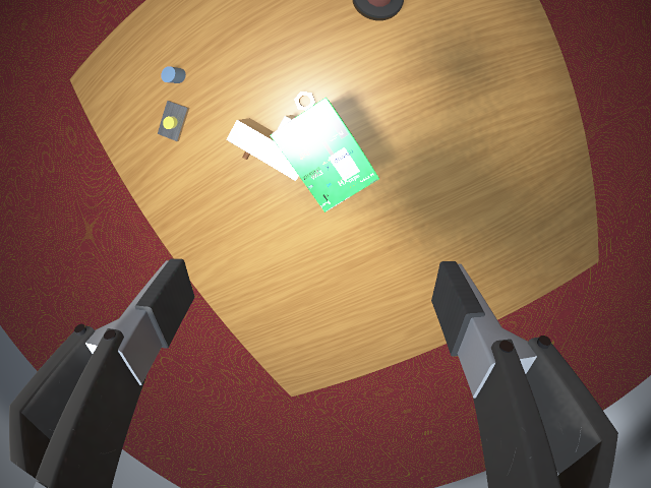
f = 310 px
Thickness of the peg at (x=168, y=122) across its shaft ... 1.0 inches
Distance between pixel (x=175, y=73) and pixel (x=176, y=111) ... 3.1 inches
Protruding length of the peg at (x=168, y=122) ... 0.6 inches
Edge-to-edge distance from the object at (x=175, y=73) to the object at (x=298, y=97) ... 8.7 inches
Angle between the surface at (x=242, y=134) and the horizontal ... 0 deg
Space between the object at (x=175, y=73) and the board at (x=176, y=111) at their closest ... 1.5 inches
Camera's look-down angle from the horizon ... 65 deg
